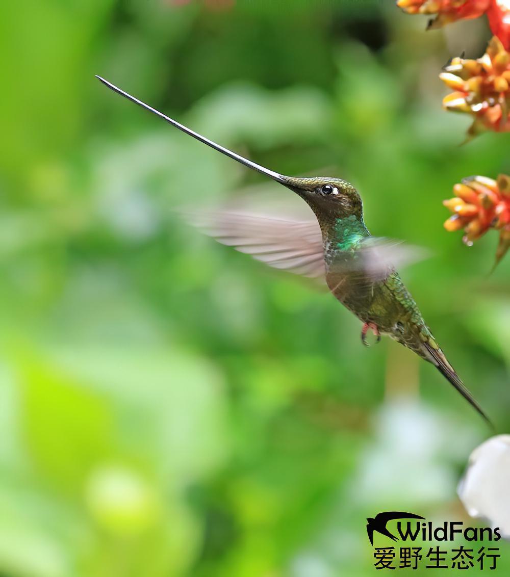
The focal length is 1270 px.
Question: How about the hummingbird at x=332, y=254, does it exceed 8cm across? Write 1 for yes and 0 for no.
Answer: 0

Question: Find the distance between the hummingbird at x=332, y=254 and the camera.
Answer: Looks like 51.3cm.

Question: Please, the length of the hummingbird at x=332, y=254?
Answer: Maybe 21.5cm.

